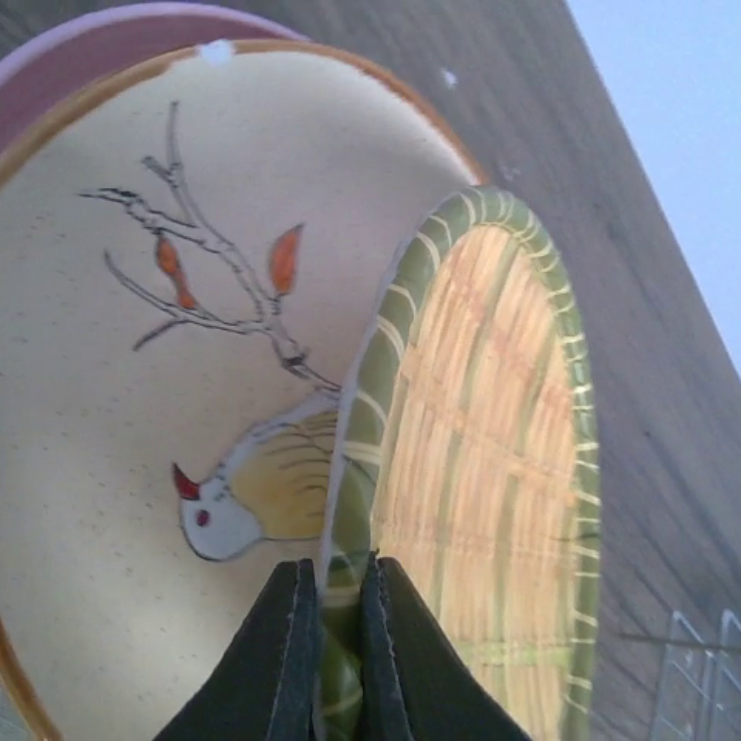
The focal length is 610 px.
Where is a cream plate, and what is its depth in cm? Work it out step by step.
Location: (164, 269)
Edges: (4, 689), (289, 42)
Size in the image = √((289 - 4)² + (689 - 42)²) = 707 px
Actual size ≈ 14.8 cm
Depth = focal length × actual size / size in the image = 610 × 14.8 / 707 = 12.8 cm
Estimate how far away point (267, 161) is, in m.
0.155
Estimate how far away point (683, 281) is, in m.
0.491
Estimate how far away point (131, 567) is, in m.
0.125
